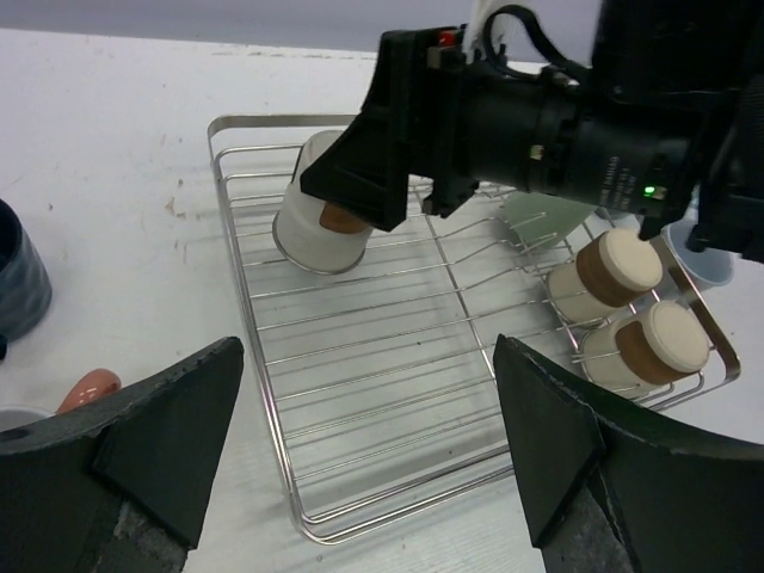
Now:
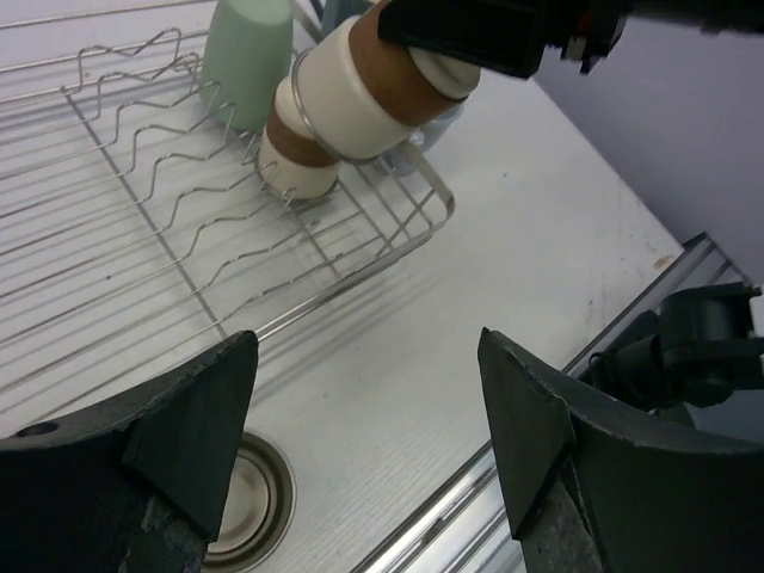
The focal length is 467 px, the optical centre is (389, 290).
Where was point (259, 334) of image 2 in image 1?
hidden
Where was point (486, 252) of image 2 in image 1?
[711, 403]
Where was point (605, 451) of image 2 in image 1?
on the gripper
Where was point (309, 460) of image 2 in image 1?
hidden
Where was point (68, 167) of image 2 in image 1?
[399, 244]
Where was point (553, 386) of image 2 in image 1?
on the gripper
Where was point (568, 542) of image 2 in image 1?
on the gripper
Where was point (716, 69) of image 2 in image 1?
out of view
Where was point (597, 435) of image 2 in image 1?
on the gripper
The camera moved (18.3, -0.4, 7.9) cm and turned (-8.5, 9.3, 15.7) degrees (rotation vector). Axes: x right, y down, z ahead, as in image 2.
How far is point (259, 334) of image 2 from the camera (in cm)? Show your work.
Same point in image 1: hidden, so can't triangulate
Estimated depth ≈ 38.3 cm
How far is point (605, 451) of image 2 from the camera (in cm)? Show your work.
Same point in image 1: it moves with the camera, so can't triangulate
Estimated depth ≈ 7.2 cm
